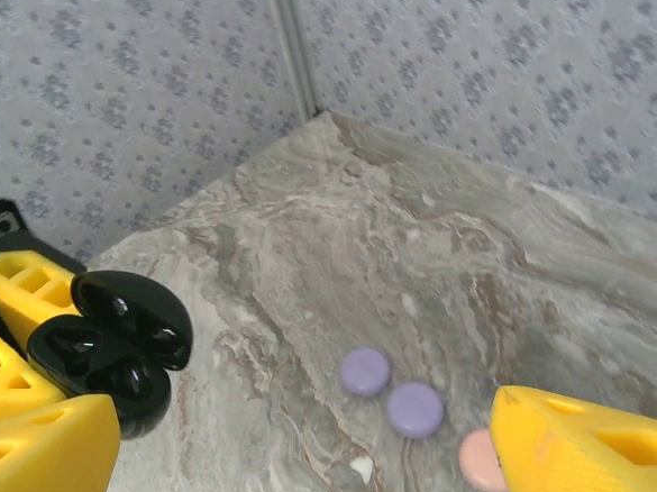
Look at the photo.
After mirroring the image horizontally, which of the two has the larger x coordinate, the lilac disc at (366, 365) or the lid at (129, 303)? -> the lid
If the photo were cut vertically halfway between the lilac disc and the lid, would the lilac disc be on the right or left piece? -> right
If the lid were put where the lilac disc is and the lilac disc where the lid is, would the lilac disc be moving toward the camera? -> yes
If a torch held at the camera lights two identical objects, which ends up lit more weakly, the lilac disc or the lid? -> the lilac disc
